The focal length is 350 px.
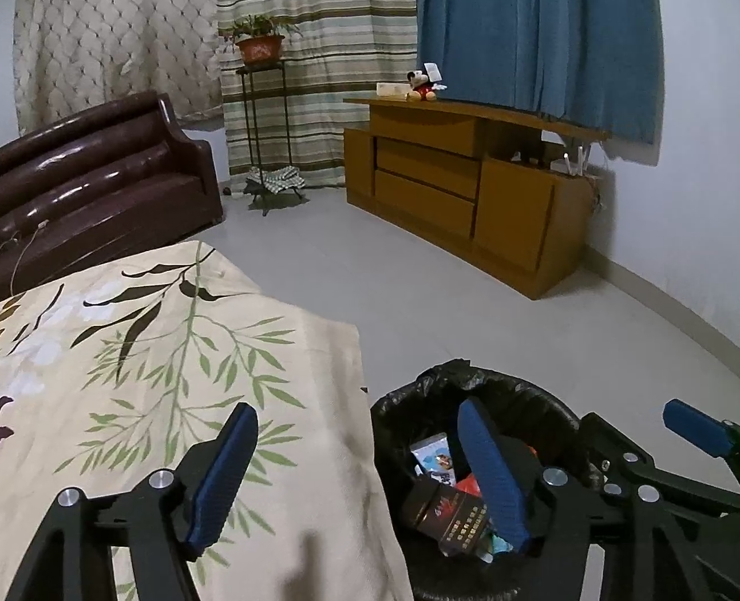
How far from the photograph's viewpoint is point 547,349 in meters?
1.06

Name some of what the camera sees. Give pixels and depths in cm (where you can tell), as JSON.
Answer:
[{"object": "packet", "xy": [435, 458], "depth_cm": 35.3}, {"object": "box", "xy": [447, 513], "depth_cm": 27.6}, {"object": "brown sofa", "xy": [66, 186]}, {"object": "leaf-print cloth", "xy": [135, 370], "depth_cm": 21.7}]

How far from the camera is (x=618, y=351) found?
1.03m

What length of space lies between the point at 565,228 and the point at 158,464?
55.52 inches

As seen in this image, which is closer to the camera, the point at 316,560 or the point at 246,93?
the point at 316,560

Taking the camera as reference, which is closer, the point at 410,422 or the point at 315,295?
the point at 410,422

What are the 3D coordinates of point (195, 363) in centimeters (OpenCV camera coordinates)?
(-12.3, 4.4, 22.3)

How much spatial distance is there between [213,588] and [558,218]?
133.5cm

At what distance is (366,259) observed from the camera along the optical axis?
5.120 ft

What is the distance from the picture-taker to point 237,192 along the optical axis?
2.33m

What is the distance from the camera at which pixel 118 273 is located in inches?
14.39

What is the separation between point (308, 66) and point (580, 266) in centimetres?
201.6

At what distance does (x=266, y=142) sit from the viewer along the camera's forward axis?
82.03 inches

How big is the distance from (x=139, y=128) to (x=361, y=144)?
1.50 m

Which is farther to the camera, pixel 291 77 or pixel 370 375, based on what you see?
pixel 291 77

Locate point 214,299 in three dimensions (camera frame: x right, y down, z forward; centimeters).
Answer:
(-14.6, -0.2, 30.8)

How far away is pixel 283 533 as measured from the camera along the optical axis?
0.13 m

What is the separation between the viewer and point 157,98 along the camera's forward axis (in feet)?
5.86
